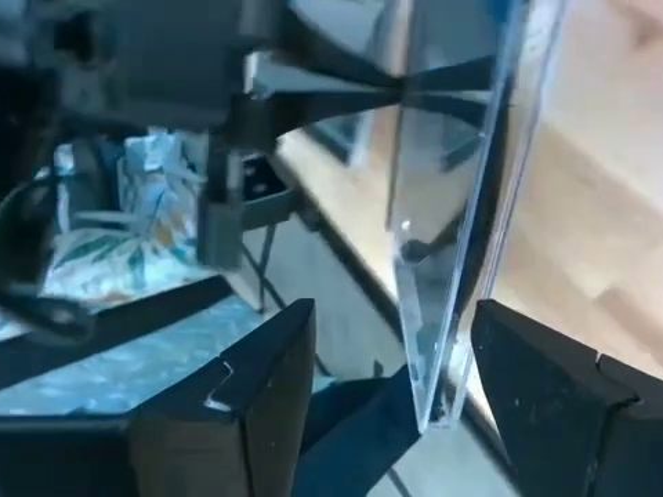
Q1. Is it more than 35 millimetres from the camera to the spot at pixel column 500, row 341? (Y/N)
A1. Y.

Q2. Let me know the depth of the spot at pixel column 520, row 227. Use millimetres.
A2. About 194 millimetres.

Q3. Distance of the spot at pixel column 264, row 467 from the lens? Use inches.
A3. About 2.7 inches.

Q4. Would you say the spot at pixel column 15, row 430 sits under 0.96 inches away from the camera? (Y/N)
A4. N.

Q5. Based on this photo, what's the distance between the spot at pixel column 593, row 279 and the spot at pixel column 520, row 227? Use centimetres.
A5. About 3.7 centimetres.

